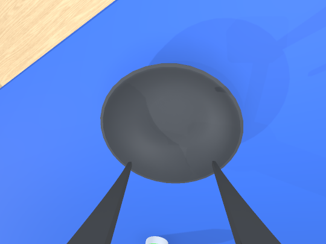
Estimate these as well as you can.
The bowl near (171,123) sits 25 centimetres from the camera.
The photo places point (233,53) at a depth of 20 centimetres.
Going straight from point (290,188) to the bowl near (171,123) covers 22 centimetres.
From the viewpoint of this photo, point (290,188) is 29 centimetres away.
The range from the camera to point (257,58) is 20 centimetres.
Checking point (27,239) against point (322,208), the farther from the camera turns out to be point (27,239).
As for point (161,113) and point (218,242), the farther away is point (218,242).
